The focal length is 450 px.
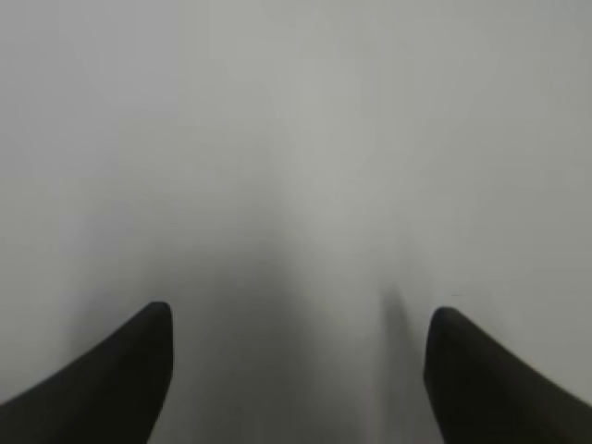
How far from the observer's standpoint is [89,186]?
0.185 m

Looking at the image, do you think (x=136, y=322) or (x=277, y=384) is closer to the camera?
(x=136, y=322)

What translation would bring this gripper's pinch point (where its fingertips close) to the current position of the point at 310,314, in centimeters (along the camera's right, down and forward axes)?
(0.2, 0.5, 4.2)

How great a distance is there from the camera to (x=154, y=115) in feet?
0.680

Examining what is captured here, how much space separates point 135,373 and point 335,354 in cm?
7.8

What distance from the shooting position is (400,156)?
20.4 cm

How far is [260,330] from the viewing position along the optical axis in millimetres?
159

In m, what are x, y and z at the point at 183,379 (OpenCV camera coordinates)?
(-0.038, 0.056, 0.149)

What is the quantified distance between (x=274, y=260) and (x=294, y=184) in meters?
0.036

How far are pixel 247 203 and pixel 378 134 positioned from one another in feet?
0.232

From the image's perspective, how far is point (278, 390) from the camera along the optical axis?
0.149m

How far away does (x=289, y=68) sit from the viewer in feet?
0.755

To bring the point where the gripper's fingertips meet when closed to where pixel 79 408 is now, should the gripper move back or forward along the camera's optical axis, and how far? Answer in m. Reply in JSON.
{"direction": "back", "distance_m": 0.047}

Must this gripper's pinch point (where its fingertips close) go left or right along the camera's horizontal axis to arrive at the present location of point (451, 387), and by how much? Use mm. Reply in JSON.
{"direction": "right", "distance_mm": 32}

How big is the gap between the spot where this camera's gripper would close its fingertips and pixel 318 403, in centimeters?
4.2

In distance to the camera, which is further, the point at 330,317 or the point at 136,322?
the point at 330,317

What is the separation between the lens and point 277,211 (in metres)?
0.184

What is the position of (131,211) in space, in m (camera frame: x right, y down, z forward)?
(-0.066, 0.001, 0.180)

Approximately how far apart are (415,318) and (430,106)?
0.356 feet

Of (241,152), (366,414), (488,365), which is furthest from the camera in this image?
(241,152)

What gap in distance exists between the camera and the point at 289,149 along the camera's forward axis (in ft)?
0.662

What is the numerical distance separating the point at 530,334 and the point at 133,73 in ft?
0.673

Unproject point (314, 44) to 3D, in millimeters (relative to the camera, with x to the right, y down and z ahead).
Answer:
(8, -87, 241)

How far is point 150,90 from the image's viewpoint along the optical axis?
21.6 centimetres

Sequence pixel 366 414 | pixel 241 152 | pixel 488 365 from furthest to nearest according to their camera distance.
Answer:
pixel 241 152 → pixel 366 414 → pixel 488 365

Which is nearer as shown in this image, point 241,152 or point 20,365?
point 20,365

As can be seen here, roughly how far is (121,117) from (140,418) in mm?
145
